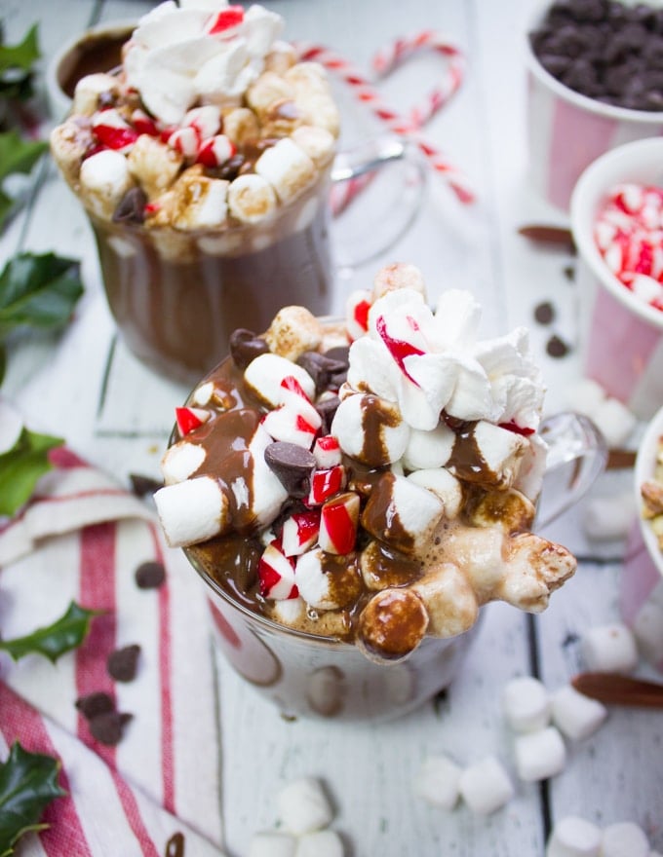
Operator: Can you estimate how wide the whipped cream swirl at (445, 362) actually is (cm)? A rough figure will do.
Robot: 4 centimeters, roughly.
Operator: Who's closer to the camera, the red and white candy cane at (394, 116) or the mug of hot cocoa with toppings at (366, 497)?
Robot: Looks like the mug of hot cocoa with toppings.
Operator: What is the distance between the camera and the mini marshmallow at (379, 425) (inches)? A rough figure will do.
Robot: Close to 11 inches.
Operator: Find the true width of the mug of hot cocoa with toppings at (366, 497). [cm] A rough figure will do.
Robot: Around 9 centimeters across.
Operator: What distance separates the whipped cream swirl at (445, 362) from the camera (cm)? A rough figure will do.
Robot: About 28 centimeters.
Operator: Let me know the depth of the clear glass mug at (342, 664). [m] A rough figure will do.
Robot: Around 0.31 meters.
